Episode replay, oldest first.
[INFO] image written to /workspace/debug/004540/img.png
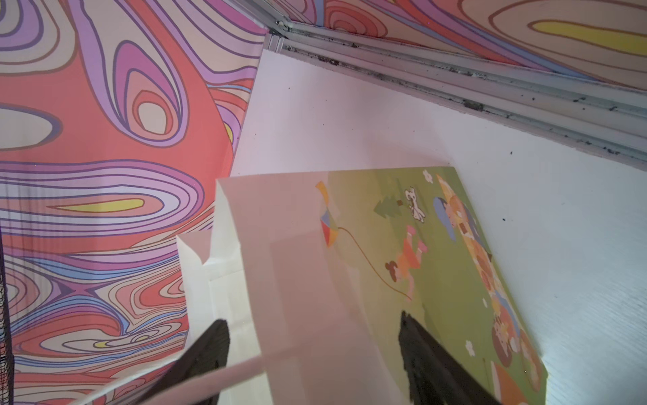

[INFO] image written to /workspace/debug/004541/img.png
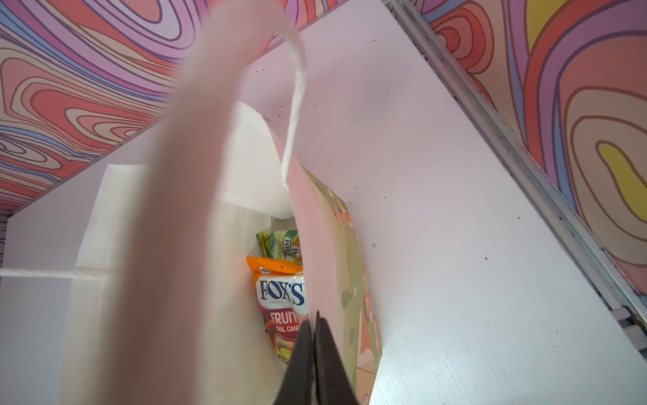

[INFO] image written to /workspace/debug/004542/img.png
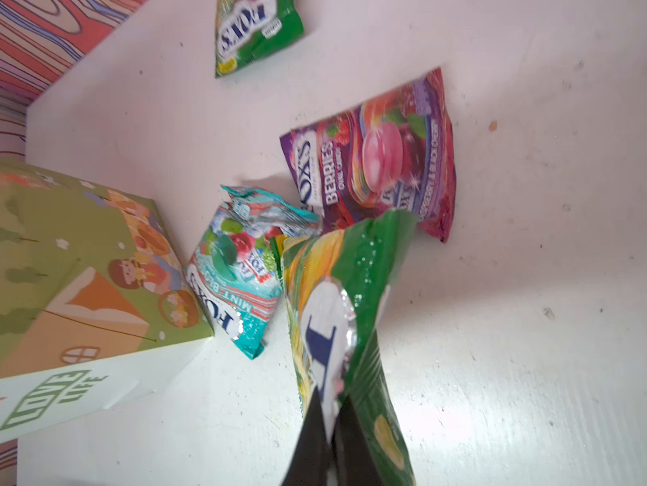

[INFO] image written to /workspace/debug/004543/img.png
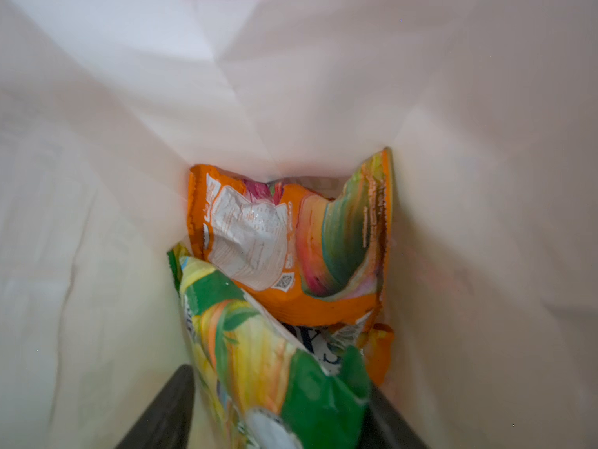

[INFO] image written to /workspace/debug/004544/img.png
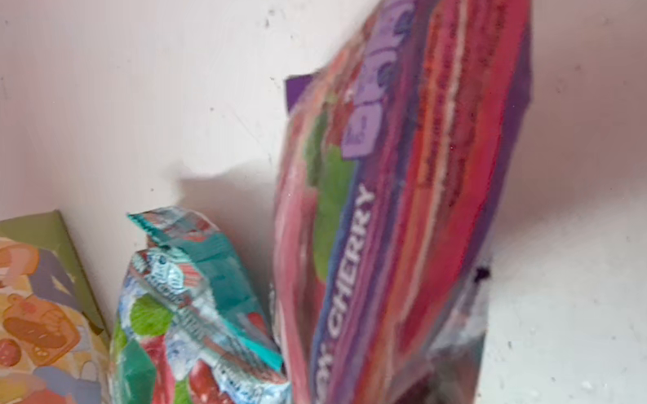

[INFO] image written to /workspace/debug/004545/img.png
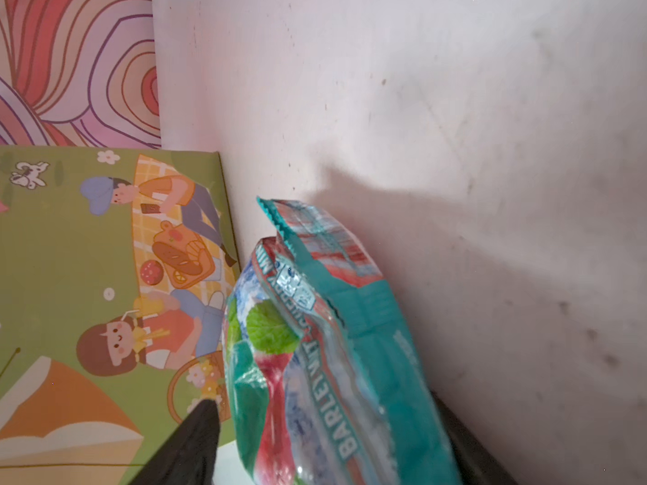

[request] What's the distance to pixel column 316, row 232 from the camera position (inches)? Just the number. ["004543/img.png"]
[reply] 5.9
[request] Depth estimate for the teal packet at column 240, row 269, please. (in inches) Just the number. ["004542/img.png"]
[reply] 9.5
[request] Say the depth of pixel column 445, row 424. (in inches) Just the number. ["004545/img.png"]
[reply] 3.1
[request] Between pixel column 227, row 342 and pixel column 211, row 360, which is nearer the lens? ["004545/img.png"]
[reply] pixel column 227, row 342
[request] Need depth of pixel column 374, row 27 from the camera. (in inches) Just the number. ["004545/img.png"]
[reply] 4.0
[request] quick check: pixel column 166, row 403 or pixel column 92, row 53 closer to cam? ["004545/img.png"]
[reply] pixel column 166, row 403
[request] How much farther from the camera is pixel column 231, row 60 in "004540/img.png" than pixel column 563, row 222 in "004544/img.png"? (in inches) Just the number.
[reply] 13.8
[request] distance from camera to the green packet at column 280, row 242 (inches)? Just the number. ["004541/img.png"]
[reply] 12.0
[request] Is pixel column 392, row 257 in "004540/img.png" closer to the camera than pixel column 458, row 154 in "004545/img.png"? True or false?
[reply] false
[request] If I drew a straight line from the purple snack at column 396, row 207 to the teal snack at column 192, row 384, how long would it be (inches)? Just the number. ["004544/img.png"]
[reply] 5.9
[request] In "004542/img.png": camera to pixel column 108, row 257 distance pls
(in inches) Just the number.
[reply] 10.1
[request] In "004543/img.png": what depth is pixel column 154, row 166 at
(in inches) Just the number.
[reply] 5.4
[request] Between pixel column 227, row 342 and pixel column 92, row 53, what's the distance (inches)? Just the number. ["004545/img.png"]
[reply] 26.4
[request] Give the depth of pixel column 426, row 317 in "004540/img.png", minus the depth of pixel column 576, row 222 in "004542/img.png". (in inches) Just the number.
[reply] -1.6
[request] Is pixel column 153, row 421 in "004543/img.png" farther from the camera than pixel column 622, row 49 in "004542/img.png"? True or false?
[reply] false
